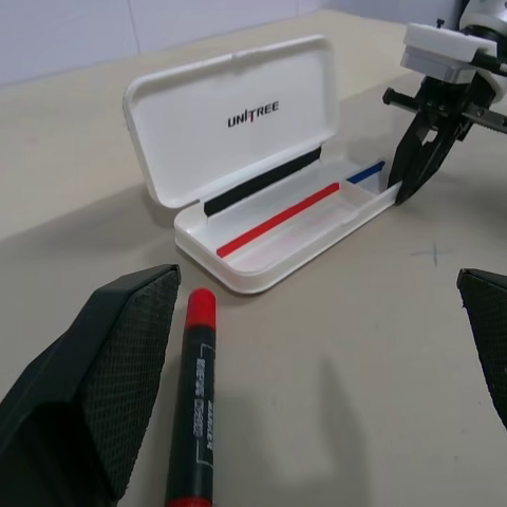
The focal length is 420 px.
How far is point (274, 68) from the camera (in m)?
0.277
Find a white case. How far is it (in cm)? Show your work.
Location: (198, 152)
Edges: (212, 59), (307, 262)
Apparent size = sqrt((307 - 212)**2 + (262 - 59)**2) = 224 px
True size ~ 13.3 cm
Depth = focal length * true size / apparent size = 420 * 13.3 / 224 = 24.9 cm
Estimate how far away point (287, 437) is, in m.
0.184
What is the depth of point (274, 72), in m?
0.278
